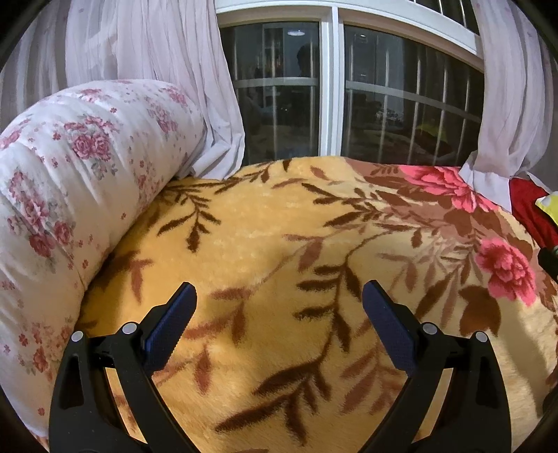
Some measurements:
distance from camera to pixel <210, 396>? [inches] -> approx. 5.1 in
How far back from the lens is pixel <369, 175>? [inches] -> approx. 18.5 in
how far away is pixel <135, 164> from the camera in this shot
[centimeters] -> approx. 23.4 cm
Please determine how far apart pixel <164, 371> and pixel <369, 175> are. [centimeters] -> approx. 52.4 cm
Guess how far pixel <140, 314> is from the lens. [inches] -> approx. 7.4 in
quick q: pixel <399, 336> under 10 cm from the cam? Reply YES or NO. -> YES
